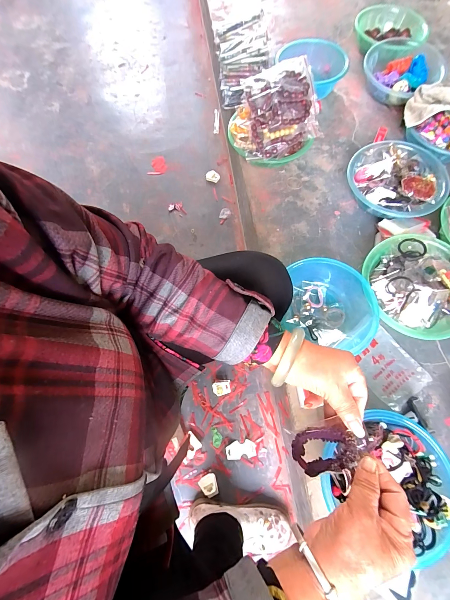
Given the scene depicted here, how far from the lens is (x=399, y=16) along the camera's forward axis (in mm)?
880

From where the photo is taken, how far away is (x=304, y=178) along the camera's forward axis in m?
0.747

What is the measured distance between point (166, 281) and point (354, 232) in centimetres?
58.7

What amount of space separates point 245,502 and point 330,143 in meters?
1.021

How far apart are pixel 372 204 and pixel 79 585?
0.791 m

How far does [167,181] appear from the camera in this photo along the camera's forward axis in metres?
0.989

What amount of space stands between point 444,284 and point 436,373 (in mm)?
196

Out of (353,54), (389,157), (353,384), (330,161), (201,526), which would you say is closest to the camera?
(353,384)

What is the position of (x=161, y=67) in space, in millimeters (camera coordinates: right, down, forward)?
(-298, -1089, 1225)

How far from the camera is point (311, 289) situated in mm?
627

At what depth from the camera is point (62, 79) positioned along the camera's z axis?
122.4 centimetres

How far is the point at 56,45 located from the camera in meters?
1.369

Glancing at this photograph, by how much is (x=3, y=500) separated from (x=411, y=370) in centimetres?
68.4

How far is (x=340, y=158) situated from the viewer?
0.769 metres

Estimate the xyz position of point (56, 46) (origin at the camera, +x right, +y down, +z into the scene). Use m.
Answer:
(-0.882, -1.327, 1.370)

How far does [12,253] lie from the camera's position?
0.515ft

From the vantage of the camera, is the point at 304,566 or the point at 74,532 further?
the point at 304,566

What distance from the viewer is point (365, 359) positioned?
0.587 m

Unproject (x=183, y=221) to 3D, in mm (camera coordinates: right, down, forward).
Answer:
(-148, -281, 934)

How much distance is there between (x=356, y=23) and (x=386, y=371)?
112.6cm

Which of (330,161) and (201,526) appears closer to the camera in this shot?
(201,526)

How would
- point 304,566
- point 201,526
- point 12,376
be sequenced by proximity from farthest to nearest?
point 201,526 > point 304,566 > point 12,376

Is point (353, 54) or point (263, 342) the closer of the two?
point (263, 342)
